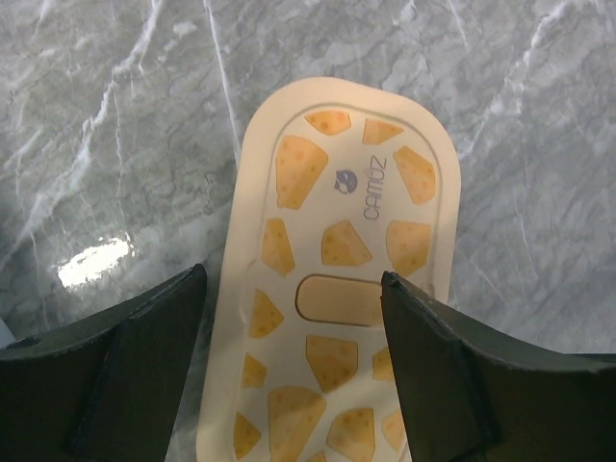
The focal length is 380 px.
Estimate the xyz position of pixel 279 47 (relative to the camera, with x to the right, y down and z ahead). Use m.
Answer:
(-0.012, -0.082, 0.165)

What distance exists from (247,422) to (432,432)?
8.5cm

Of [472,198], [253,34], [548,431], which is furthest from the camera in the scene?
[472,198]

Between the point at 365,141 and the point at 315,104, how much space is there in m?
0.027

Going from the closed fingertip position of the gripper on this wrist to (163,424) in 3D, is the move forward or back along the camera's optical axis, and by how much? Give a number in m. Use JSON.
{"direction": "back", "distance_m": 0.039}

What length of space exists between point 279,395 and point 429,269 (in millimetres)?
86

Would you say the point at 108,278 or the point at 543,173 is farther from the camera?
the point at 543,173

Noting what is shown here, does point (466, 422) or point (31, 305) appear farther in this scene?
point (31, 305)

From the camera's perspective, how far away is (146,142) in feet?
0.492

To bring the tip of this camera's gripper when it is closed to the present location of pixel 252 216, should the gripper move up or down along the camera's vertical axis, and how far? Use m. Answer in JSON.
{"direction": "up", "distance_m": 0.025}

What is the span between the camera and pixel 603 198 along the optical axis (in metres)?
0.212

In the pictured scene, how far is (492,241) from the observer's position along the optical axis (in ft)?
0.629

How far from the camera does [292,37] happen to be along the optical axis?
0.546ft

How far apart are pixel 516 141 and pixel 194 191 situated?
165mm

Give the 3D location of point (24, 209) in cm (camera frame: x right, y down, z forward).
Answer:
(-10.5, -0.9, 13.8)

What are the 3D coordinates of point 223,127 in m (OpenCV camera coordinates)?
(-0.035, -0.044, 0.158)

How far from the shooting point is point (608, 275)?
21.2 centimetres

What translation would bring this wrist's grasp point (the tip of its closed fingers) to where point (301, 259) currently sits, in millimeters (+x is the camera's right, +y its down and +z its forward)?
(4, -7, 7)

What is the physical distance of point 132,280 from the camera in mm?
147

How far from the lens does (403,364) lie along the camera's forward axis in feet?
0.378

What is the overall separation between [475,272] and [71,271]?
0.593ft

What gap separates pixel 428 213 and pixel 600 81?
143 millimetres

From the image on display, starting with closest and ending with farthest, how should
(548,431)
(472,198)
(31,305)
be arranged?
(548,431) < (31,305) < (472,198)

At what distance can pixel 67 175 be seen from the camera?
0.142m

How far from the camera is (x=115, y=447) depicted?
8.4 centimetres

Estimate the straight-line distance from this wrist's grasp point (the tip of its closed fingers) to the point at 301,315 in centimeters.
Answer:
1.8

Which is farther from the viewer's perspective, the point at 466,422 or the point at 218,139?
the point at 218,139
